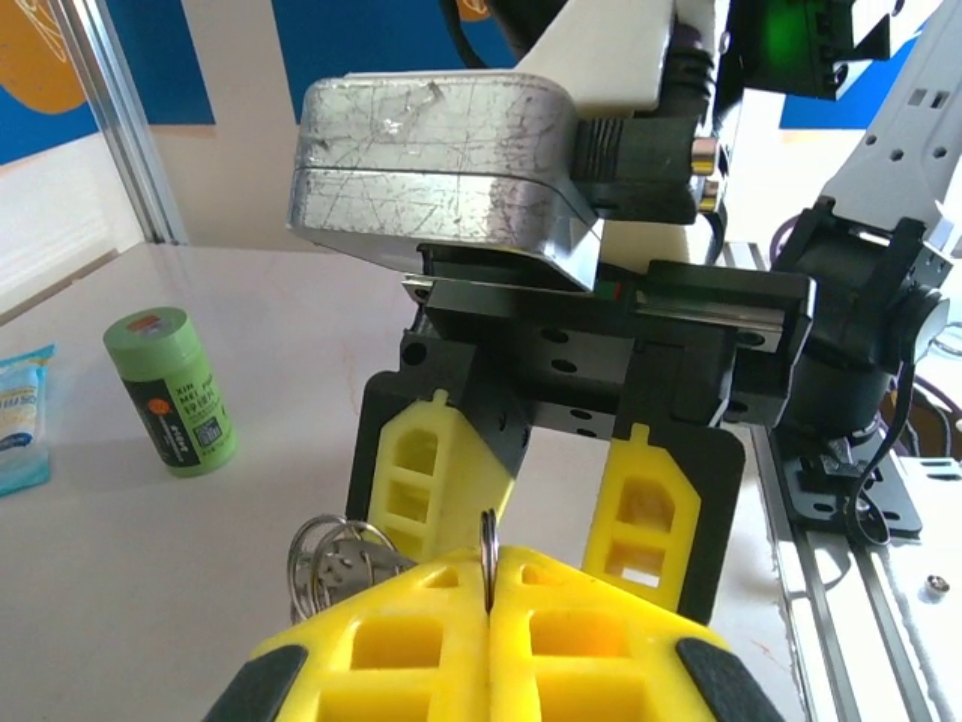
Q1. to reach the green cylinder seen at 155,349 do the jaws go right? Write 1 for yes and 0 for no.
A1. 0

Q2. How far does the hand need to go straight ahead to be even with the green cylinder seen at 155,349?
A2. 24.6 cm.

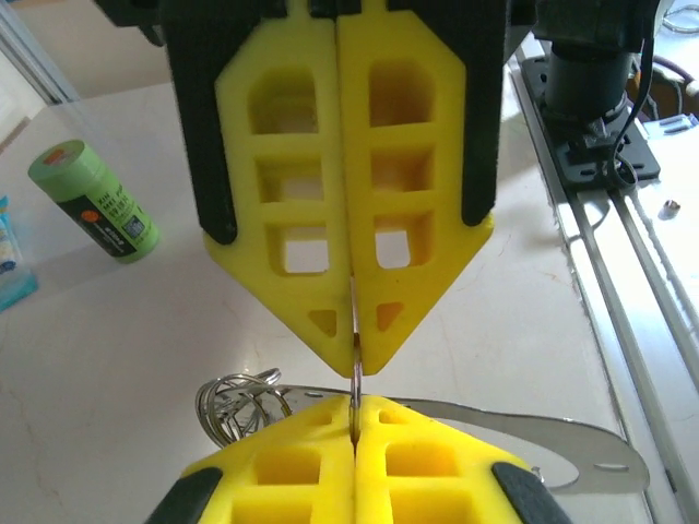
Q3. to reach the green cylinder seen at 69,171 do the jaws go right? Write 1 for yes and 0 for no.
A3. 0

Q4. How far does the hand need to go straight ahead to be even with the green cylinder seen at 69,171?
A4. 25.6 cm.

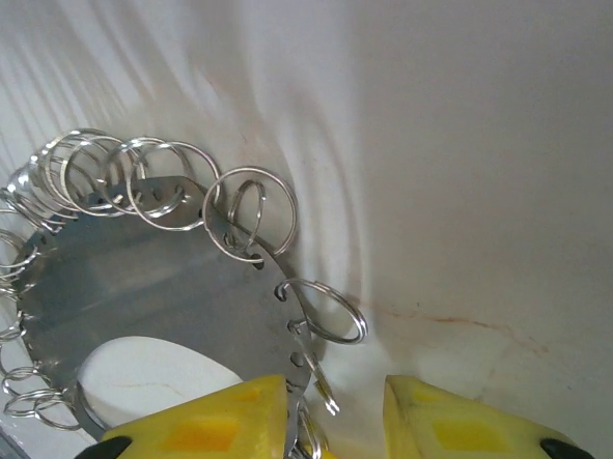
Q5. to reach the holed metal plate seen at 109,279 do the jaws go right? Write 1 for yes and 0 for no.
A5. 0

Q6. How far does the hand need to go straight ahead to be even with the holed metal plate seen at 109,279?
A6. 4.8 cm.

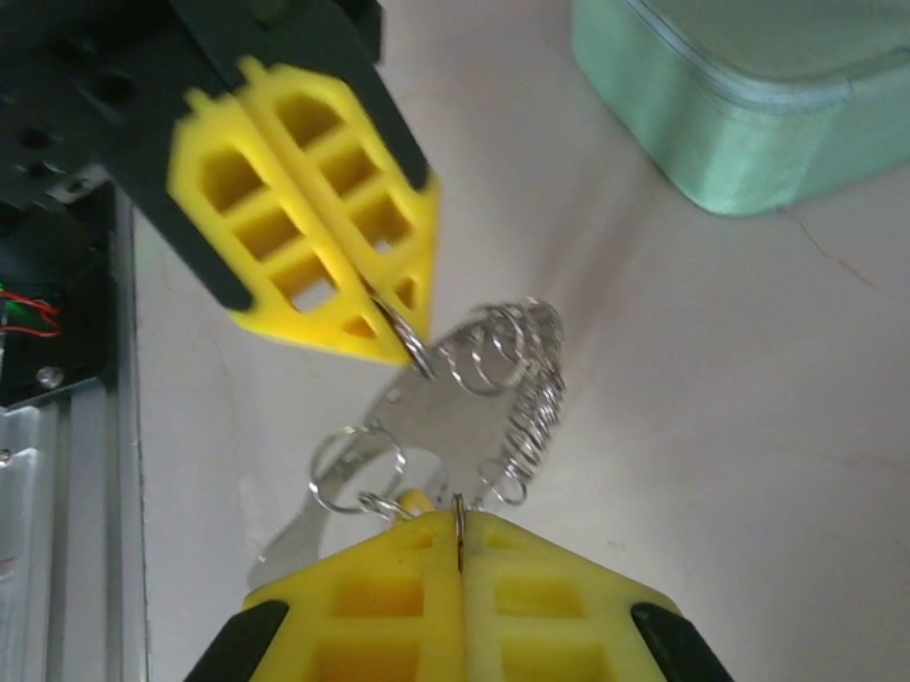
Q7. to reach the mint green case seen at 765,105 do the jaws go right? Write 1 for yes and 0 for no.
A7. 1

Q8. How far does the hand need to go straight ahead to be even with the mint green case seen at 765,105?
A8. 23.0 cm.

